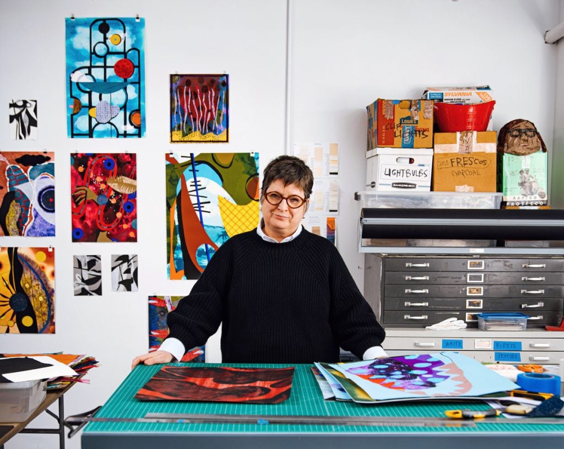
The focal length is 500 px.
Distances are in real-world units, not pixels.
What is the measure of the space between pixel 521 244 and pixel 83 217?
258 centimetres

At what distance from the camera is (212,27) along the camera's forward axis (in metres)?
3.04

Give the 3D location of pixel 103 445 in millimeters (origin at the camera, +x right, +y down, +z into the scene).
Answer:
(-327, 405, 914)

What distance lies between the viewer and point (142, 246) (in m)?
3.10

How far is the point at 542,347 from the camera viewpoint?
2.64 metres

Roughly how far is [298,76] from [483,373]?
7.47 ft

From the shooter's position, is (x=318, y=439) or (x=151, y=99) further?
(x=151, y=99)

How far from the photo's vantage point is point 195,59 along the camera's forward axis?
3.06 metres

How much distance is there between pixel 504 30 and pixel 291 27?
131 centimetres

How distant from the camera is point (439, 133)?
2717mm

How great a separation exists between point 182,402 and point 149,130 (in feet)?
7.59

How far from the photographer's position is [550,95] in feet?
10.0

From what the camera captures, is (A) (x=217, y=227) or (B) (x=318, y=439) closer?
(B) (x=318, y=439)

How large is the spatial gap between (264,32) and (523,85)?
1.62 metres

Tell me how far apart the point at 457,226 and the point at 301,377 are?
165 centimetres

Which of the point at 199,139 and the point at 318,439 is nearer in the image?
the point at 318,439

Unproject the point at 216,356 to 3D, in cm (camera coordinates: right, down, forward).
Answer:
(-41, 83, 313)

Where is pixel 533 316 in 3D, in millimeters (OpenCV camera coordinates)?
(1371, 500, 2713)

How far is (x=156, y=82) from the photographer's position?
307cm

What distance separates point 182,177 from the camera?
3.09 meters

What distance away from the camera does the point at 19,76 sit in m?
3.08
